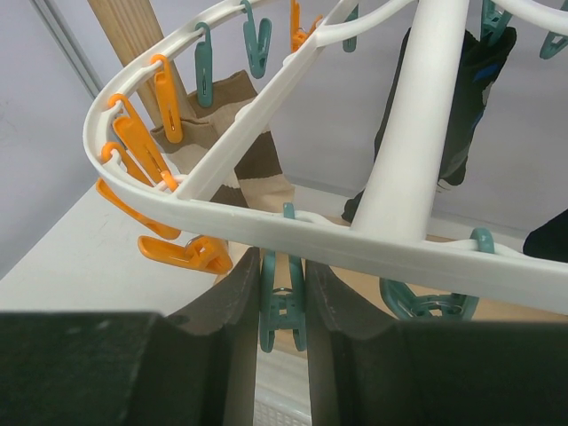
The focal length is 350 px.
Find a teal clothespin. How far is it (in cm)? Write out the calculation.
Pixel: (204, 49)
Edges: (202, 22), (204, 106)
Apparent size = sqrt((204 - 202)^2 + (106 - 22)^2) = 84 px
Physical size ≈ 6.7 cm
Depth = focal length * physical size / apparent size = 350 * 6.7 / 84 = 27.9 cm
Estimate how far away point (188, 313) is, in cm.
8.2
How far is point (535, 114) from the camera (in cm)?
49.5
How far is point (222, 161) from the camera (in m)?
0.162
